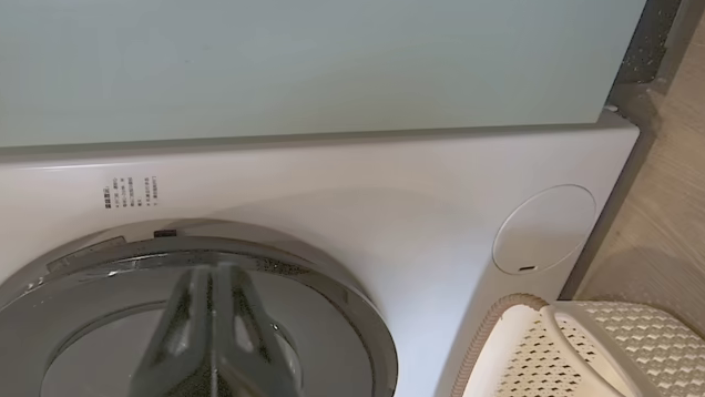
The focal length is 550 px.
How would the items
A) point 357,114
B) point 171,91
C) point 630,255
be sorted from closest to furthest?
point 171,91 < point 357,114 < point 630,255

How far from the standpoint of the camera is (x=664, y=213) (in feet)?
1.99

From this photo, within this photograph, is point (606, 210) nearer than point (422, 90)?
No

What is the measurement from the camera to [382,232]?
0.56m

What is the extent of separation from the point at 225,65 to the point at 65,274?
0.22 m

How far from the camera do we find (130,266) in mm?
431

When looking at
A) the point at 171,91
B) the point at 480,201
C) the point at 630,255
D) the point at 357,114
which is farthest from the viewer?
the point at 630,255

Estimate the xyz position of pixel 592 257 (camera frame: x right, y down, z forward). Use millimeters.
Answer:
(262, 67, 687)

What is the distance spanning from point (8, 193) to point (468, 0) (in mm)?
401

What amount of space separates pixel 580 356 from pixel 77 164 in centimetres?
43.5

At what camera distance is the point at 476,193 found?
56.7 centimetres

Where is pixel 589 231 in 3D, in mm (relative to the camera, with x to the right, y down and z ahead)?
(244, 35, 650)

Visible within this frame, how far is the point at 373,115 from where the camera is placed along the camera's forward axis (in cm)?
48.2

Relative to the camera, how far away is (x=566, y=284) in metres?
0.70

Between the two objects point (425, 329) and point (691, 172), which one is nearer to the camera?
point (691, 172)

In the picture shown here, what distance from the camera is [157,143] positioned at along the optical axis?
0.44 metres

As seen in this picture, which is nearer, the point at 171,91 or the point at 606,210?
the point at 171,91

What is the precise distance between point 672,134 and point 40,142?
57.9 cm

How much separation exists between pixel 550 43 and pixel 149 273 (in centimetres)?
39.2

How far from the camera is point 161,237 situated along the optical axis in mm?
449

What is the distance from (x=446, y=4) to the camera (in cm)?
45.2

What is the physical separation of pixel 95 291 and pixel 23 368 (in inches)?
5.81

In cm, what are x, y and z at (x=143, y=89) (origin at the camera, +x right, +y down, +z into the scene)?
(-16.0, -8.6, 40.1)
